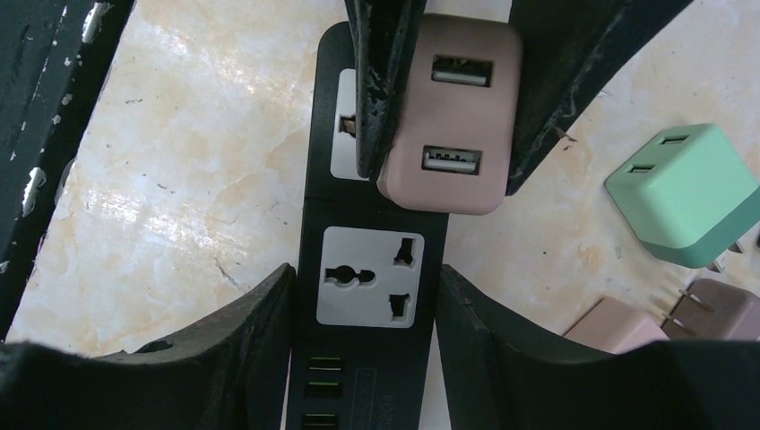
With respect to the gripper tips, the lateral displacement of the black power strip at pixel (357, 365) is 4 mm left.
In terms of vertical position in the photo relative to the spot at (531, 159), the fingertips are further down.
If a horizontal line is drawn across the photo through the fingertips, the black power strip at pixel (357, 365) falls below it.
